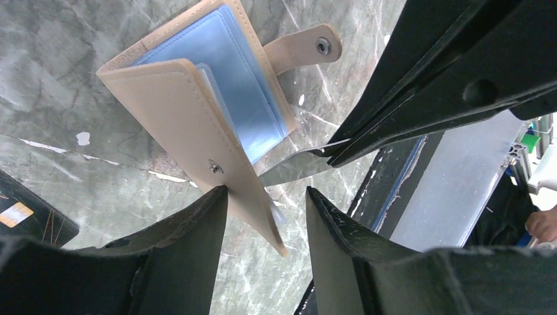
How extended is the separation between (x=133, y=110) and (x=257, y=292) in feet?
0.68

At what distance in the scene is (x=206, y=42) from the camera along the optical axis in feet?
0.52

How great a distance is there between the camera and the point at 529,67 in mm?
67

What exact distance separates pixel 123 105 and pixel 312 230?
0.364 feet

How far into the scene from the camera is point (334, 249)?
0.251ft

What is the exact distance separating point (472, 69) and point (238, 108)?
13.2 cm

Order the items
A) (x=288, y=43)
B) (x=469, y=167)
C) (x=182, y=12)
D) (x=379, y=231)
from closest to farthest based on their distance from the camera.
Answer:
(x=182, y=12)
(x=288, y=43)
(x=379, y=231)
(x=469, y=167)

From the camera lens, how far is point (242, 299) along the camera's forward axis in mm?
260

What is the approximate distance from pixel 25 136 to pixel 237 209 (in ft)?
0.33

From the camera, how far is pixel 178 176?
0.586 feet

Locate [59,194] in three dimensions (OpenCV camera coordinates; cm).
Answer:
(-11.1, 1.8, 14.2)

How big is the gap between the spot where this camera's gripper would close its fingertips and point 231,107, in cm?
6.3

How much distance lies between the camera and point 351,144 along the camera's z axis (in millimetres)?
128

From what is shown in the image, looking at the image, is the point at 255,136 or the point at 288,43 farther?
the point at 255,136

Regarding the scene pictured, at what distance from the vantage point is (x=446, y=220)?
0.54 meters

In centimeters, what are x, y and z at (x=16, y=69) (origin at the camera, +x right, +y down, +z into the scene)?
(-10.9, -3.8, 11.7)

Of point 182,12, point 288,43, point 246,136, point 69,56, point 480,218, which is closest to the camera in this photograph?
point 69,56

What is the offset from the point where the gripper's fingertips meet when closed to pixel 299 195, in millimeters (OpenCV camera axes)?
(25, 16, 107)

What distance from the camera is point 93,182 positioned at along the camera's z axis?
15.0cm

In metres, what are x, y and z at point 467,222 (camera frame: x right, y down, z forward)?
(0.433, 0.145, 0.641)

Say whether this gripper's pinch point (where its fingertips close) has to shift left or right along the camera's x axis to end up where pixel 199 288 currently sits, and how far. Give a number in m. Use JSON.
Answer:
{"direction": "left", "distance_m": 0.021}

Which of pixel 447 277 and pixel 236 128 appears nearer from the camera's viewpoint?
pixel 447 277

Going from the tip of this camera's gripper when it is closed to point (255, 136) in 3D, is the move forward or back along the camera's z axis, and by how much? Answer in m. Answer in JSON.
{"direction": "forward", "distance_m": 0.049}

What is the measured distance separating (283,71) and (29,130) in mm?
140

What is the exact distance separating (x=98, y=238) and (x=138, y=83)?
10.4 centimetres

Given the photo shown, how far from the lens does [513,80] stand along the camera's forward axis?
0.07 m
